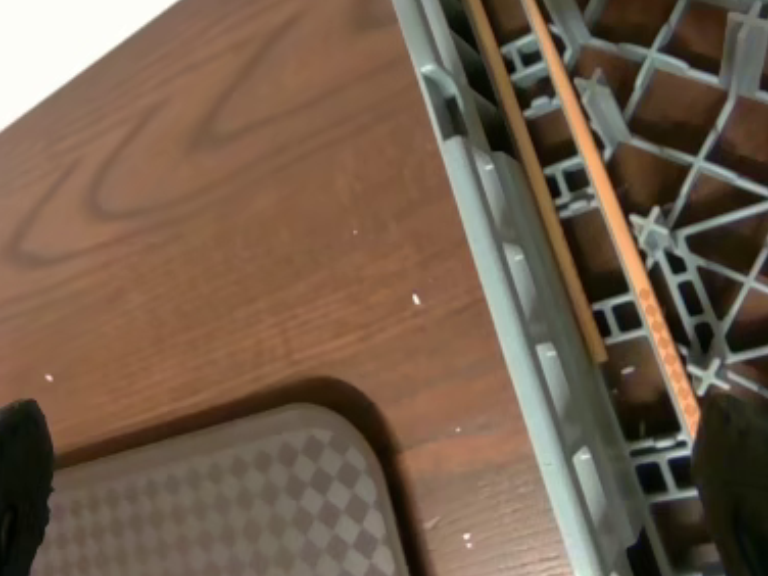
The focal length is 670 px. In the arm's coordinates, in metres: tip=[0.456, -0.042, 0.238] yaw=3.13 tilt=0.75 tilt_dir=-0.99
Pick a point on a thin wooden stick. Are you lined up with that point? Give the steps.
Thin wooden stick: pixel (489, 43)
Where the gripper would land if lowered vertically: (585, 374)
Error right in the picture: about -0.043 m
Error up in the picture: about 0.159 m
Picture right, in the arm's axes = (cos(yaw), sin(yaw)) = (cos(3.13), sin(3.13)) = (-1.000, 0.012)
Picture up, in the arm's axes = (-sin(yaw), cos(yaw)) = (-0.012, -1.000)
Move = error right * picture right + error up * picture up = -0.043 * (-1.000, 0.012) + 0.159 * (-0.012, -1.000) = (0.041, -0.160) m
Target = tip + move = (0.456, -0.042) + (0.041, -0.160) = (0.497, -0.202) m
Length of the move = sqrt(0.041^2 + (-0.160)^2) = 0.165 m
Lined up (within 0.02 m)? 0.165 >= 0.02, so no
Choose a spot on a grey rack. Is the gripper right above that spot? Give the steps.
Grey rack: pixel (615, 470)
Where the gripper would land if lowered vertically: (585, 374)
Error right in the picture: about 0.008 m
Error up in the picture: about -0.037 m
Picture right, in the arm's axes = (cos(yaw), sin(yaw)) = (cos(3.13), sin(3.13)) = (-1.000, 0.012)
Picture up, in the arm's axes = (-sin(yaw), cos(yaw)) = (-0.012, -1.000)
Move = error right * picture right + error up * picture up = 0.008 * (-1.000, 0.012) + (-0.037) * (-0.012, -1.000) = (-0.008, 0.037) m
Target = tip + move = (0.456, -0.042) + (-0.008, 0.037) = (0.448, -0.005) m
Length of the move = sqrt((-0.008)^2 + 0.037^2) = 0.038 m
Lined up (within 0.02 m)? 0.038 >= 0.02, so no
